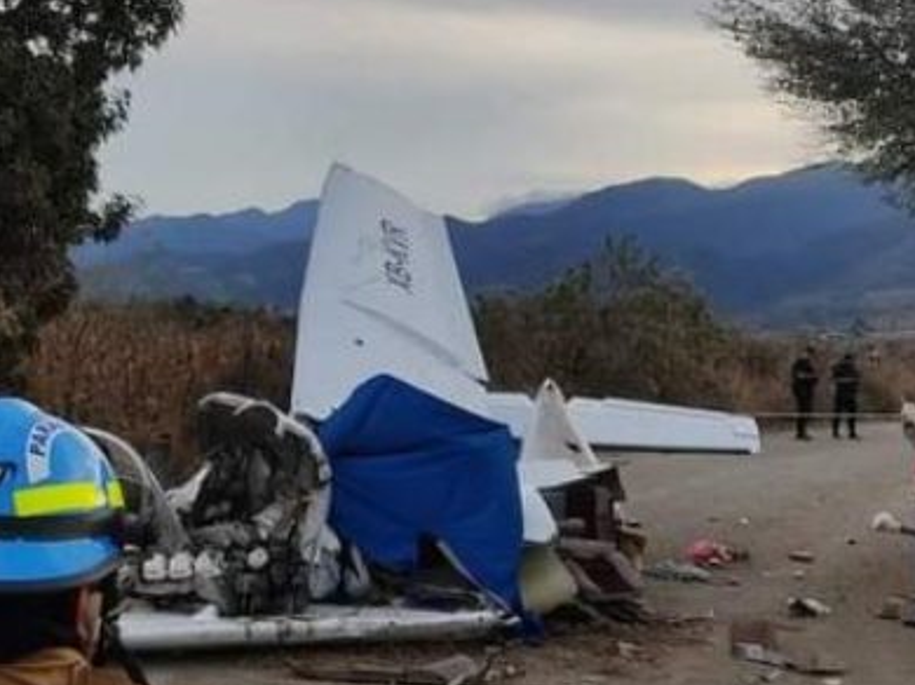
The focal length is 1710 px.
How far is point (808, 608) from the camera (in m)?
12.441
